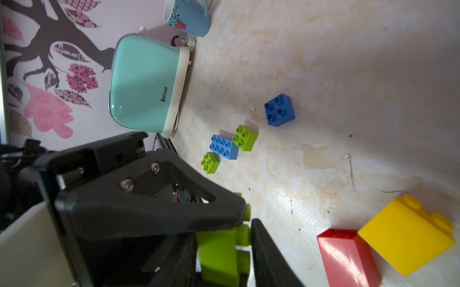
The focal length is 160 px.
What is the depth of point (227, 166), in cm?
32.1
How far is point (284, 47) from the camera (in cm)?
24.3
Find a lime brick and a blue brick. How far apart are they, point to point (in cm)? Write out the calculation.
Lime brick: at (245, 138), depth ~ 25.8 cm
Blue brick: at (278, 108), depth ~ 21.5 cm
Offset in the image plane ~ 5.4 cm
Depth offset = 25.8 - 21.5 = 4.3 cm
Total distance = sqrt(offset in the image plane**2 + depth offset**2) = sqrt(5.4**2 + 4.3**2) = 6.9 cm
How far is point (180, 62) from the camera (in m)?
0.465
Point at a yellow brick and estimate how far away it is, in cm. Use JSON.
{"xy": [409, 235], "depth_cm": 11.2}
